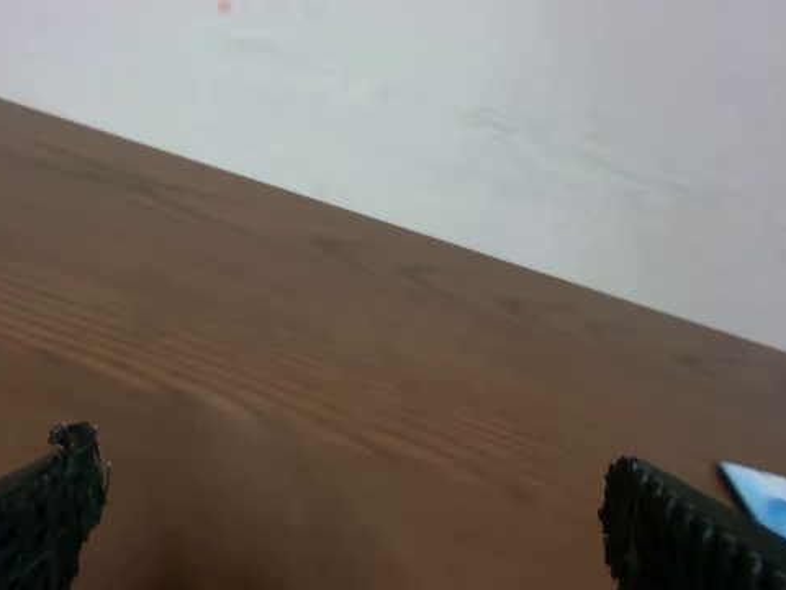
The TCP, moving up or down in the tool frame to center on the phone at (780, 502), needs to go 236 millimeters down.
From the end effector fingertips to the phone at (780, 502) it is 448 millimeters.
